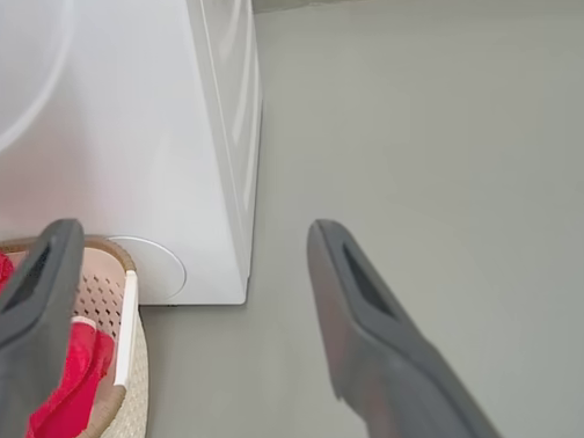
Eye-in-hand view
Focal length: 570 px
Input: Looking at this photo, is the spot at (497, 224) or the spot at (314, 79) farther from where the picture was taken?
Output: Of the spot at (497, 224) and the spot at (314, 79), the one sitting further away is the spot at (314, 79).
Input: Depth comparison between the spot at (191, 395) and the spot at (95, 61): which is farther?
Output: When the spot at (191, 395) and the spot at (95, 61) are compared by camera distance, the farther is the spot at (191, 395).
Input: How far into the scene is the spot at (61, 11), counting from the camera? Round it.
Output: The distance between the lens and the spot at (61, 11) is 0.40 m.
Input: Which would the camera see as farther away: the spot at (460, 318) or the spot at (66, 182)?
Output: Comparing how far the spot at (460, 318) and the spot at (66, 182) are from the camera, the farther is the spot at (460, 318).
